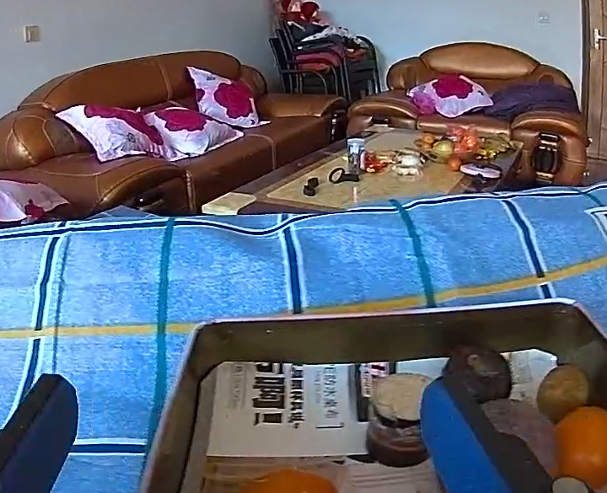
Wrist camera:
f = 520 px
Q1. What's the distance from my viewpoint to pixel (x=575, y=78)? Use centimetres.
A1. 352.9 centimetres

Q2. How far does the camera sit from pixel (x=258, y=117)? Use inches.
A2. 123.2 inches

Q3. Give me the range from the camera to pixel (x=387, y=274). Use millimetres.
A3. 311 millimetres

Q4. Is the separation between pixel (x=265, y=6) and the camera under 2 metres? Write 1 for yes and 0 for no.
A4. 0

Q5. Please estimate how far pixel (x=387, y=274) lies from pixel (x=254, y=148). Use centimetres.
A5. 233.1 centimetres

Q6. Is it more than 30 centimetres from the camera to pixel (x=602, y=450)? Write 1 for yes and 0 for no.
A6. 0

